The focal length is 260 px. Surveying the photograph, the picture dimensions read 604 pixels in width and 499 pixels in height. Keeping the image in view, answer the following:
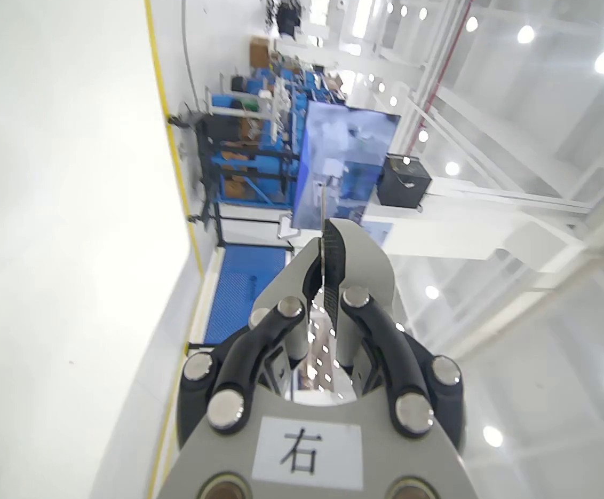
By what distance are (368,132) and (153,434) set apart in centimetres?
307.3

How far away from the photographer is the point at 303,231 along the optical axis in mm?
2873

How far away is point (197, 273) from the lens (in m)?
2.833

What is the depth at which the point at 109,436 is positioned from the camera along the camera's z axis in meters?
0.333

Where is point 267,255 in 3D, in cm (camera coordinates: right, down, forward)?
(-41.4, 5.7, 331.0)

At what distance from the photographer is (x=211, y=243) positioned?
316.2cm

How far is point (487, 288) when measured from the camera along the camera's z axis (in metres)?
3.935

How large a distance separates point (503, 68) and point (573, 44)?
3.450 feet

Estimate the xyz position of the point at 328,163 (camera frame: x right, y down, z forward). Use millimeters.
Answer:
(244, -747, 2143)

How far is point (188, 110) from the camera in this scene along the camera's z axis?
211.8 cm

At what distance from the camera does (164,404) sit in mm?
2307

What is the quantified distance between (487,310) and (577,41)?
12.729 ft

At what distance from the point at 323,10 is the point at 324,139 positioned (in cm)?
545.4

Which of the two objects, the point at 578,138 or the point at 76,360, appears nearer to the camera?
the point at 76,360

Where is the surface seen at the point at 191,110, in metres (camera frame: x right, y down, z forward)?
(-0.970, -1.234, 2.183)

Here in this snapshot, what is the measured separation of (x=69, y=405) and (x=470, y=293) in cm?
535.9

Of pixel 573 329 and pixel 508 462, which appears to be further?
pixel 508 462

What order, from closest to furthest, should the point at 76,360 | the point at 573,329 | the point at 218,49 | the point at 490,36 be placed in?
the point at 76,360 → the point at 218,49 → the point at 573,329 → the point at 490,36

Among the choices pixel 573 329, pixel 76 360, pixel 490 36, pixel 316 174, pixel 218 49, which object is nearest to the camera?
pixel 76 360

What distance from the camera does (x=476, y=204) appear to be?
3.025m

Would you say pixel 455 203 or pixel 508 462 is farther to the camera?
pixel 508 462

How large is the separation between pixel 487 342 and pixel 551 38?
4.735 metres

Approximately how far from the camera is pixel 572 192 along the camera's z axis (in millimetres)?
2955
